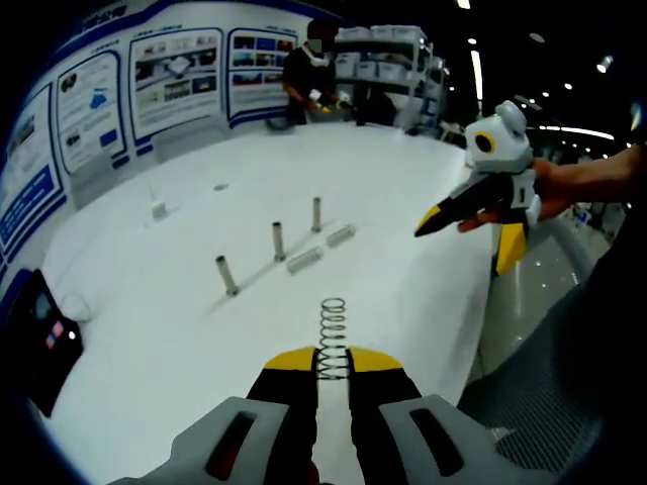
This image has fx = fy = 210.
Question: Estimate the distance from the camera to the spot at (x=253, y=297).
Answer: It's 245 mm away.

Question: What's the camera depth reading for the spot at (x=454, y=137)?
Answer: 4267 mm, roughly.

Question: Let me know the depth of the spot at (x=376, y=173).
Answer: Roughly 587 mm from the viewpoint.

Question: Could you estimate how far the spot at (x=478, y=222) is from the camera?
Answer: 222 mm or so.

